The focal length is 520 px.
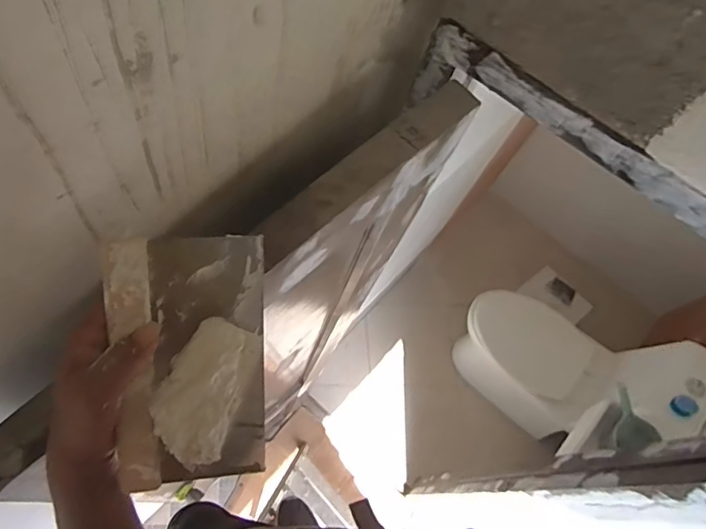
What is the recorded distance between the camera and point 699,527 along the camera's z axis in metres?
0.97

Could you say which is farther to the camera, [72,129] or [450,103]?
[450,103]

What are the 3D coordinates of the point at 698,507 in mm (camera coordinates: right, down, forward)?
(552, 400, 940)

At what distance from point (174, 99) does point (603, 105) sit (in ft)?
1.36

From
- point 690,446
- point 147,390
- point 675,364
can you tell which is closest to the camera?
point 147,390

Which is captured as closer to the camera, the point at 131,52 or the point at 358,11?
the point at 131,52

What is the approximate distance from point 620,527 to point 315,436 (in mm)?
1685

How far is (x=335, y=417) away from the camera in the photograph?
2.74 m

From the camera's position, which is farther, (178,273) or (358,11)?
(358,11)

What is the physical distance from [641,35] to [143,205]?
1.462 ft

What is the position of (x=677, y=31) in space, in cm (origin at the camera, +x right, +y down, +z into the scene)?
(25.3, -18.5, 47.4)

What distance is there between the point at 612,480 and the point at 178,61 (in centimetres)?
117.0

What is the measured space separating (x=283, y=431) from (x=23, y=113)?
8.380ft

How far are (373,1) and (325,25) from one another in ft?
0.24

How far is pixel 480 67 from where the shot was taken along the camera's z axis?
615 millimetres

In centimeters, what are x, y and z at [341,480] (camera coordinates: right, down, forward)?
(-7.2, 106.6, 254.9)

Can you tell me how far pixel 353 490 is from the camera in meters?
2.53

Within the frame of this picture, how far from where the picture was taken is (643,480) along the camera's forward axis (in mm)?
1062

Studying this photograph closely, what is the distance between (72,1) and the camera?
252mm

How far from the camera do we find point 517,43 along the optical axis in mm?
569

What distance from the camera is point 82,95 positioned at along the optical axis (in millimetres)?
295

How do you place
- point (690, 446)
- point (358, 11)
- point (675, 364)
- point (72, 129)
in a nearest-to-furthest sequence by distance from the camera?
point (72, 129)
point (358, 11)
point (690, 446)
point (675, 364)

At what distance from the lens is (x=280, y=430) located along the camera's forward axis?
8.616 ft
